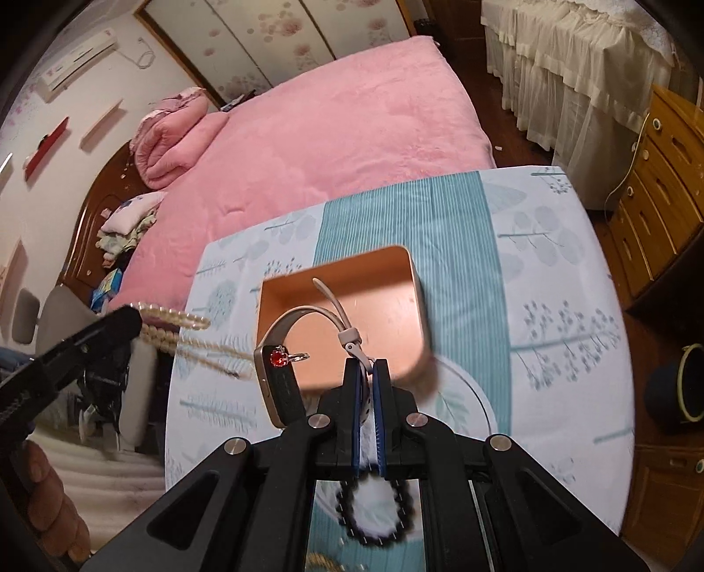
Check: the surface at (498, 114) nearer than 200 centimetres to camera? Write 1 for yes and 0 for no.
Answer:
1
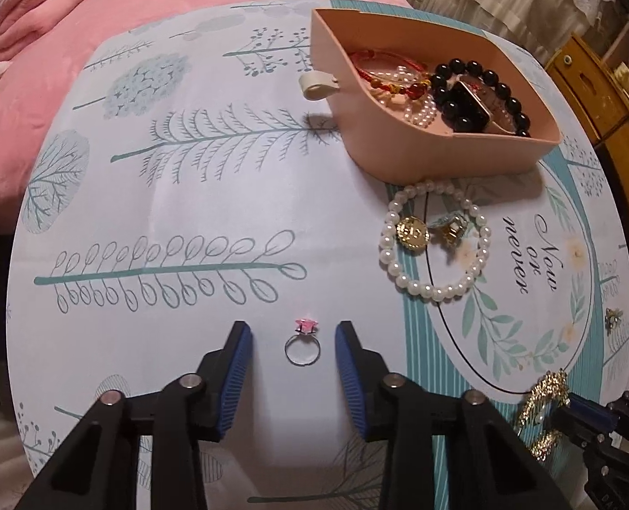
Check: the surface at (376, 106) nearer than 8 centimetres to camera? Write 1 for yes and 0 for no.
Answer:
0
